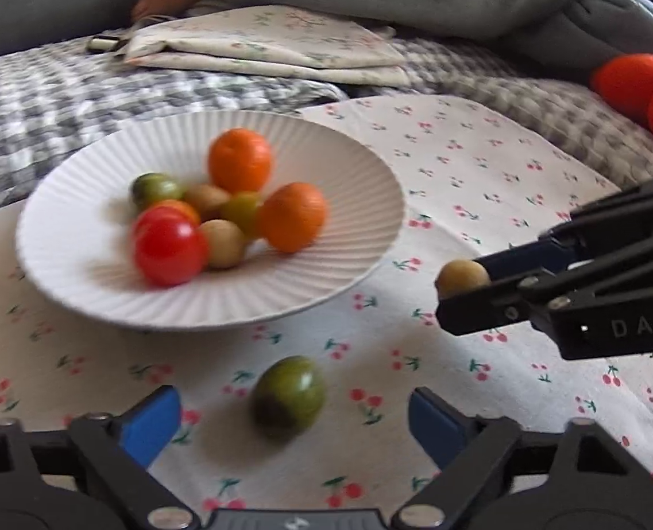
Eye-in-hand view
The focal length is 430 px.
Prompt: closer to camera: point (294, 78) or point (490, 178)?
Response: Point (490, 178)

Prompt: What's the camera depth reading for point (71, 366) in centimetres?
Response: 17.0 cm

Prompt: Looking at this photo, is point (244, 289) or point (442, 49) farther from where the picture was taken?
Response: Point (442, 49)

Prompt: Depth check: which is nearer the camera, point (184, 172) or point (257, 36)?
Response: Point (184, 172)

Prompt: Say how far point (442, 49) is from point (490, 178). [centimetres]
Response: 32.1 cm

